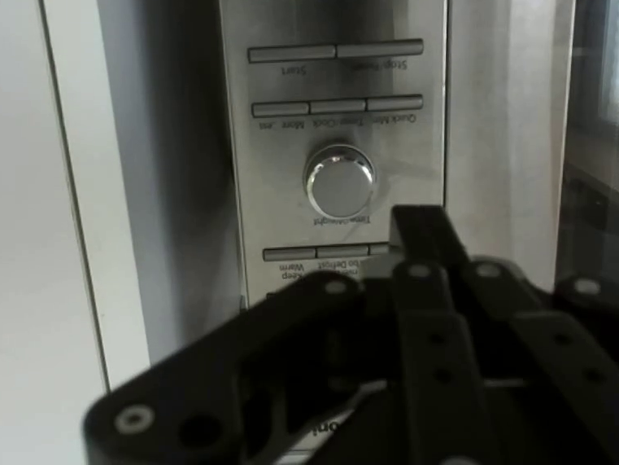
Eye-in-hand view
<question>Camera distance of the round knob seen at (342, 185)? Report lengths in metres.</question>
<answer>It's roughly 0.236 m from the lens.</answer>
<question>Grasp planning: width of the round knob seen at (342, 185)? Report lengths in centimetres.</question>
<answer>2.9 cm wide.</answer>
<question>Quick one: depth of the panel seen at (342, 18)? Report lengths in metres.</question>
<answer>The camera is 0.225 m from the panel seen at (342, 18).</answer>
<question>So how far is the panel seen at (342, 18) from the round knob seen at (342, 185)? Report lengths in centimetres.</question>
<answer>About 6.4 cm apart.</answer>
